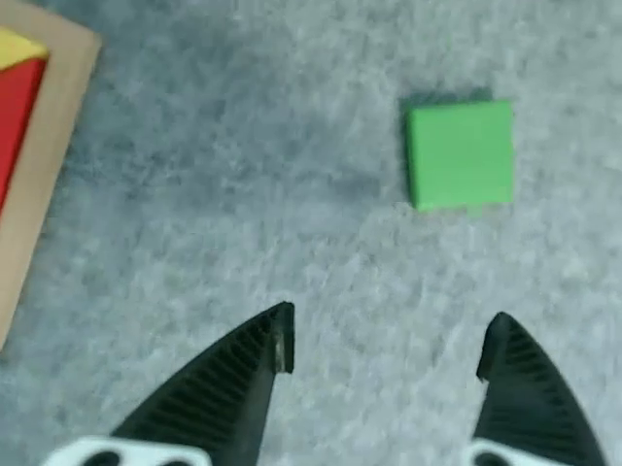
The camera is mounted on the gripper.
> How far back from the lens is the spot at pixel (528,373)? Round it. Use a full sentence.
Measured from the camera, the spot at pixel (528,373) is 0.09 metres away.
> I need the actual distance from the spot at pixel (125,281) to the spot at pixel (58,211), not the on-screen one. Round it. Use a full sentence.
The distance of the spot at pixel (125,281) from the spot at pixel (58,211) is about 0.03 metres.
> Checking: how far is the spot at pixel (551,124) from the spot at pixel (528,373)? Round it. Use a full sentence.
The direct distance between the spot at pixel (551,124) and the spot at pixel (528,373) works out to 0.11 metres.
